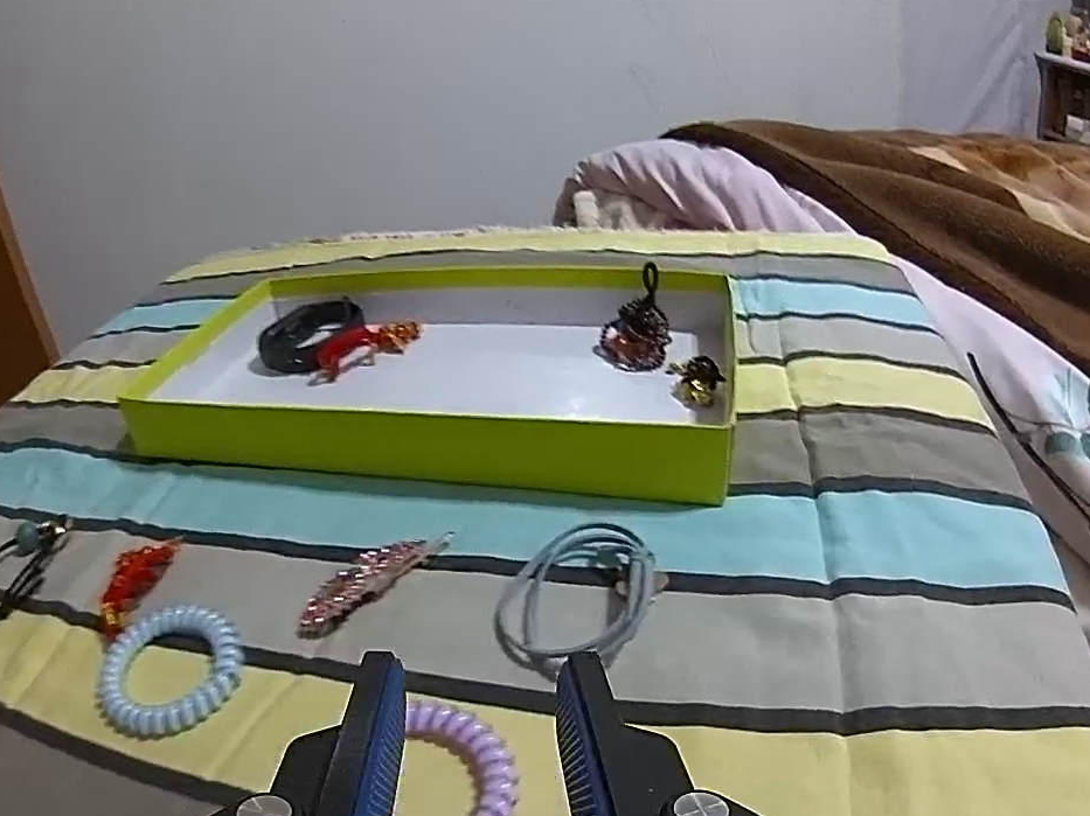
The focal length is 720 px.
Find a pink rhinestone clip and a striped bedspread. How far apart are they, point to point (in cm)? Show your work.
Pink rhinestone clip: at (360, 584), depth ~ 23.2 cm
Striped bedspread: at (860, 651), depth ~ 18.8 cm
Gap across the image ~ 15.3 cm
Depth gap = 23.2 - 18.8 = 4.4 cm
Total distance = sqrt(gap across the image**2 + depth gap**2) = sqrt(15.3**2 + 4.4**2) = 15.9 cm
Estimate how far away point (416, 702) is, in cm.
19.6
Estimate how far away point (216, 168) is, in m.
1.214
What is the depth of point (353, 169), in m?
1.282
